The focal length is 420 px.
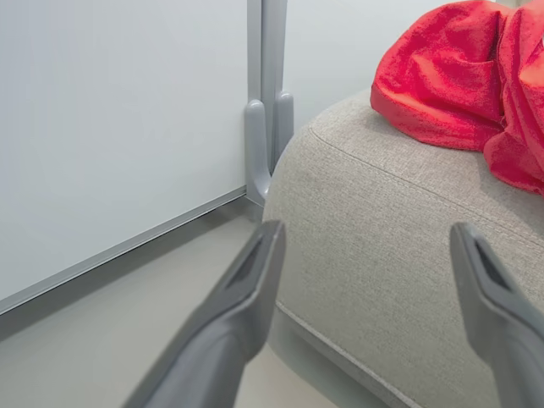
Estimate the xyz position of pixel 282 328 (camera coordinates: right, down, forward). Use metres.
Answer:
(0.017, 0.182, 0.603)

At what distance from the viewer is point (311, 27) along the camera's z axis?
2.356ft

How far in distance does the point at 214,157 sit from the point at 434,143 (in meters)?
0.42

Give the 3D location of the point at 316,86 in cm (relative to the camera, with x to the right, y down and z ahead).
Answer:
(9.0, -22.9, 79.7)

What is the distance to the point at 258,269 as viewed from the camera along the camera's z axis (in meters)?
0.08

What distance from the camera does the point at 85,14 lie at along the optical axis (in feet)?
1.56

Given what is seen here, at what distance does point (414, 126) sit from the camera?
359mm

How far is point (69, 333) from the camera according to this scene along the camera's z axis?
60.4 centimetres

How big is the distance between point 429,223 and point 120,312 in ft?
1.59

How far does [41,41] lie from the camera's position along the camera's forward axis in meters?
0.46

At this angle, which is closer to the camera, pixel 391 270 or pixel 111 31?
pixel 391 270

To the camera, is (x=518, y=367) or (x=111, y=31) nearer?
(x=518, y=367)

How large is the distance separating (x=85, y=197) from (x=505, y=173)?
0.50m

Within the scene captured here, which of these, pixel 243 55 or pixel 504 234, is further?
pixel 243 55

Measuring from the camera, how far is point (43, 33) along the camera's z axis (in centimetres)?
46.0

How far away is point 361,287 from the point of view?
0.38m

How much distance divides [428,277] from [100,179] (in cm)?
43.8

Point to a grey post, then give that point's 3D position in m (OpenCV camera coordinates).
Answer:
(266, 90), at (-0.006, -0.194, 0.712)

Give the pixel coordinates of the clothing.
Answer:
[491,90]
